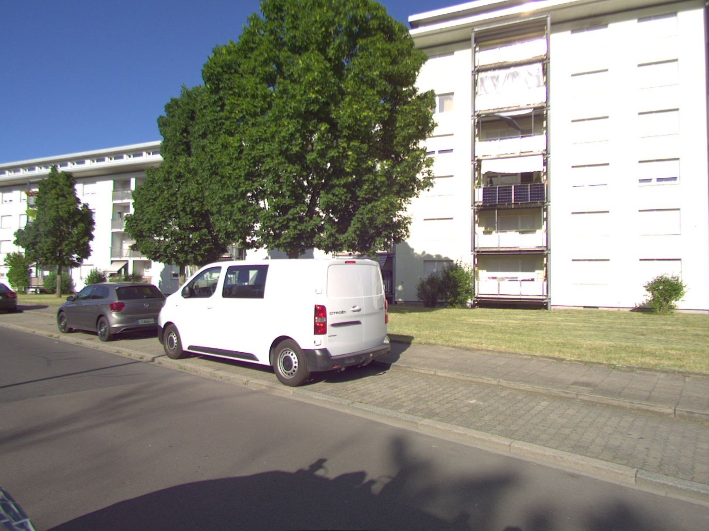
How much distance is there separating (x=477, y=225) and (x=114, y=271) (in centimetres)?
3314

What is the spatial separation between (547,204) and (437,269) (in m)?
7.76

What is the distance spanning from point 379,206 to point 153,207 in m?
13.6

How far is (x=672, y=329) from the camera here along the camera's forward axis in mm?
12894

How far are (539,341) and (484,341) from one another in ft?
4.25

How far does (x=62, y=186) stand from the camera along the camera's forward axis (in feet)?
94.5

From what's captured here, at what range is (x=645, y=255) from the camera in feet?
84.3

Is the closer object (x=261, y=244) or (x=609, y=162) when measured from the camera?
(x=261, y=244)

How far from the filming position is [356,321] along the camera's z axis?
662cm

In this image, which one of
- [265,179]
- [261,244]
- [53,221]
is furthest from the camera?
[53,221]

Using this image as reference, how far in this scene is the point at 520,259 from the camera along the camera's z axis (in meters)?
28.3

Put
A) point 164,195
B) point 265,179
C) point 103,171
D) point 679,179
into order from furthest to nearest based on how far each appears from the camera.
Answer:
point 103,171, point 679,179, point 164,195, point 265,179

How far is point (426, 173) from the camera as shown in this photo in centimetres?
1562

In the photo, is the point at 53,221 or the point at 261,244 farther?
the point at 53,221

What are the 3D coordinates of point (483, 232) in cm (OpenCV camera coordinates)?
(836, -208, 2905)

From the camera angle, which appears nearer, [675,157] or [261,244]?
[261,244]

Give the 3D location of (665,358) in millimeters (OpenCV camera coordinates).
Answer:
(5177, 1511, 7597)

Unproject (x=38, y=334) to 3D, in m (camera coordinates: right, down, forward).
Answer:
(-9.12, 1.93, 12.38)

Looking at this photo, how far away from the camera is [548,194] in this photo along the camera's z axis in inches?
1030

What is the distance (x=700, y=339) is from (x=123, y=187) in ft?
154

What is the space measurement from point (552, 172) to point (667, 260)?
783 cm

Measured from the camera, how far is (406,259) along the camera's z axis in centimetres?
3041

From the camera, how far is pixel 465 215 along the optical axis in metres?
29.2
